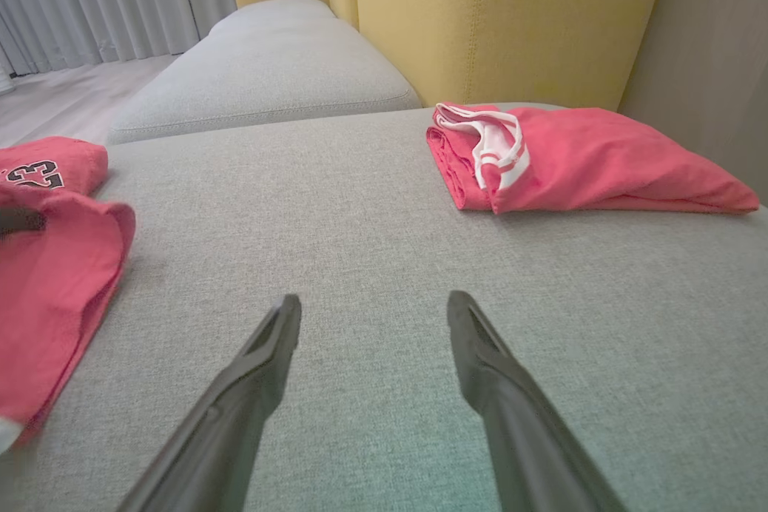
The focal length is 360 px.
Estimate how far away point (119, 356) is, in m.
0.173
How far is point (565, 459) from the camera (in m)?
0.061
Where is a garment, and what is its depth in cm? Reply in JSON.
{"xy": [527, 159], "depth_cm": 22.7}
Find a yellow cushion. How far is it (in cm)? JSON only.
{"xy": [484, 39], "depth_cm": 53.2}
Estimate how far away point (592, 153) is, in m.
0.245
